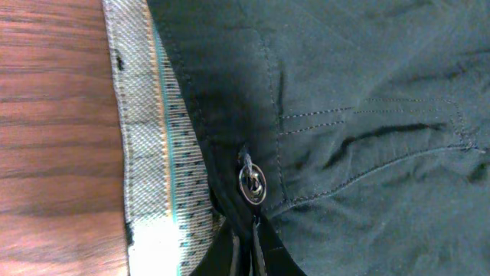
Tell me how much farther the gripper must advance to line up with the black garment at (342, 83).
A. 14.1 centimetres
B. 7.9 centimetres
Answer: B.
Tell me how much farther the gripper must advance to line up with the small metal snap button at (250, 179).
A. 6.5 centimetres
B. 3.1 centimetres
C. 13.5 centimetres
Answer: B.
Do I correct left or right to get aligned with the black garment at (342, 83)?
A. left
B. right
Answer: B.
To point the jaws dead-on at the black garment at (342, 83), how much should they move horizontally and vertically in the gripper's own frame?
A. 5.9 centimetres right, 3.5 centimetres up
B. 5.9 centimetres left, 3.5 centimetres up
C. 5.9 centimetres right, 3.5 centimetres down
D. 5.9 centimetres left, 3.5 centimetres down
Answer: A.
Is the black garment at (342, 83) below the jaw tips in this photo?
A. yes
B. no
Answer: B.
